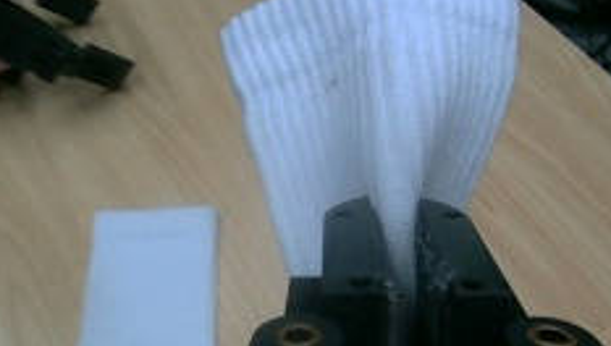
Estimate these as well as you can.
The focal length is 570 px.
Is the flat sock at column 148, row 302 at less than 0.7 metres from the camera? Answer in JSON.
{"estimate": true}
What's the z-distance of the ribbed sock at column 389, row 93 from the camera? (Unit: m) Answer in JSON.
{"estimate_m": 0.109}
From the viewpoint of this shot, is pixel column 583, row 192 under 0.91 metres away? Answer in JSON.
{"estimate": true}
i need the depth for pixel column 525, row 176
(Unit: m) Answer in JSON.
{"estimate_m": 0.396}
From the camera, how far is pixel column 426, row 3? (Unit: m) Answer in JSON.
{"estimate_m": 0.122}
